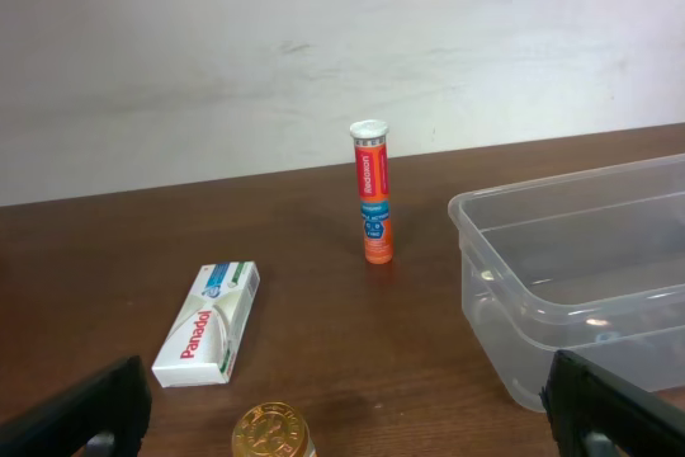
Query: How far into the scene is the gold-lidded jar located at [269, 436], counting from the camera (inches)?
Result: Approximately 8.2 inches.
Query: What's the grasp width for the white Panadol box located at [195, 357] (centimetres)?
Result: Just about 5.5 centimetres.
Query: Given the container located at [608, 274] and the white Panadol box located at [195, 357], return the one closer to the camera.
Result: It looks like the white Panadol box is nearer.
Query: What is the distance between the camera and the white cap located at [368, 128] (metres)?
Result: 0.339 metres from the camera.
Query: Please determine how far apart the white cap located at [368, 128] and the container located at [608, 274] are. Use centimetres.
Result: Just about 23.9 centimetres.
